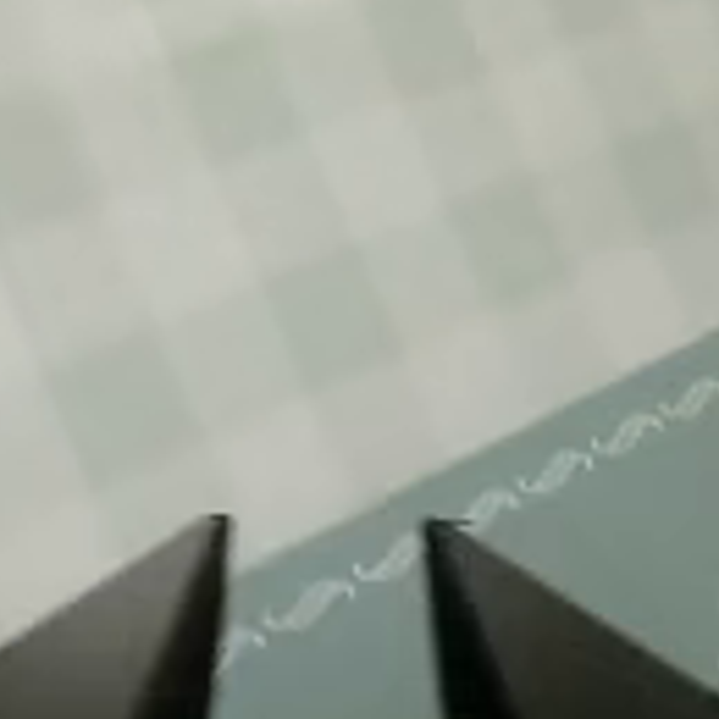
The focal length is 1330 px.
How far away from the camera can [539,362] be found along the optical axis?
459 mm

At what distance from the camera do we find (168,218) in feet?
1.350

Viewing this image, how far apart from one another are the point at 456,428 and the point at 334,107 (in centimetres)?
11.4

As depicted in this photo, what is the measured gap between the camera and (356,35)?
0.448 metres

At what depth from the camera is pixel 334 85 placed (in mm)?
442

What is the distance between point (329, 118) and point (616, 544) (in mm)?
176

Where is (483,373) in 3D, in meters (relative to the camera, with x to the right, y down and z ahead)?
(0.042, 0.005, 0.449)

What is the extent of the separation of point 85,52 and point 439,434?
0.166 meters

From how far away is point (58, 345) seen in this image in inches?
15.43

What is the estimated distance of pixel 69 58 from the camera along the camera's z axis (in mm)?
405

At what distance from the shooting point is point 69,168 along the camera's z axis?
1.314 feet

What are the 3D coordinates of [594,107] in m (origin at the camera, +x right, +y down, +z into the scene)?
(0.086, -0.092, 0.486)

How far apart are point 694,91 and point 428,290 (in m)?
0.145

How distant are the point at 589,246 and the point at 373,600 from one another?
0.150m

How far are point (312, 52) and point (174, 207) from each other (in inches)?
2.92

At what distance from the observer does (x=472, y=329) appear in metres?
0.450

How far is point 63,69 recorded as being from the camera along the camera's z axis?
1.324 ft

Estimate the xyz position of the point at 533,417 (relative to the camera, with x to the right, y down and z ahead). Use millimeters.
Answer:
(59, 20, 455)
